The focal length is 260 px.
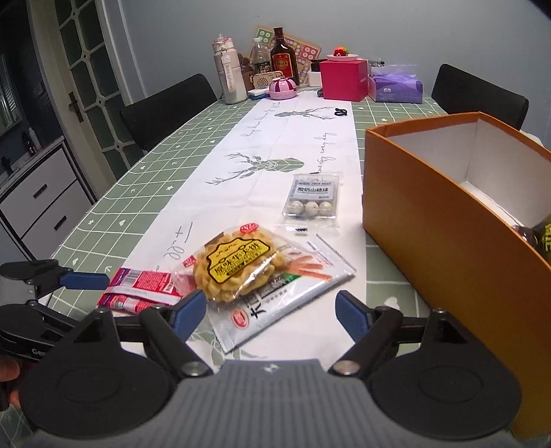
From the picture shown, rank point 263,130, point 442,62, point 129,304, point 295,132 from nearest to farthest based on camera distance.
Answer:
point 129,304
point 295,132
point 263,130
point 442,62

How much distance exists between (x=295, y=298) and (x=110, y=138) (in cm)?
182.7

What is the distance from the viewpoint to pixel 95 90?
1.182 meters

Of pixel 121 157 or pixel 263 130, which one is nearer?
pixel 263 130

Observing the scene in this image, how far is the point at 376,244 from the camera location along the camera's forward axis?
0.847 feet

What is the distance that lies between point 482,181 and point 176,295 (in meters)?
0.422

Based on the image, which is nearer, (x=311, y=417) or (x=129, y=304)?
(x=311, y=417)

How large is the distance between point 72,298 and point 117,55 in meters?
1.287

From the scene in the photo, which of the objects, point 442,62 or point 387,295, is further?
point 442,62

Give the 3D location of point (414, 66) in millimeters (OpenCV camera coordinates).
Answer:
(413, -485, 553)

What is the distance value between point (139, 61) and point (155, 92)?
19.8 centimetres

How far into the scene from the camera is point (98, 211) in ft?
1.395

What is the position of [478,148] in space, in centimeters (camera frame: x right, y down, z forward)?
(28.7, -11.8, 25.9)

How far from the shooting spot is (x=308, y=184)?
326mm

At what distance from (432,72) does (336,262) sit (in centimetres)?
98.4

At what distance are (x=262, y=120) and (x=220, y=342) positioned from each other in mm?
555

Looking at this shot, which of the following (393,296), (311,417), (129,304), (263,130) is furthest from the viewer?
(263,130)

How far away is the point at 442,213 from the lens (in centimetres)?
15.0

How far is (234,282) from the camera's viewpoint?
20.6 cm

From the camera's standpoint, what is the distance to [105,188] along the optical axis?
175.3 cm

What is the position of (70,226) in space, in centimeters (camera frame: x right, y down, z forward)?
(-153.3, -4.7, 152.1)

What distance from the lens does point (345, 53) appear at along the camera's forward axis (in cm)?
59.6

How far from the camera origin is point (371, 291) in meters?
0.219
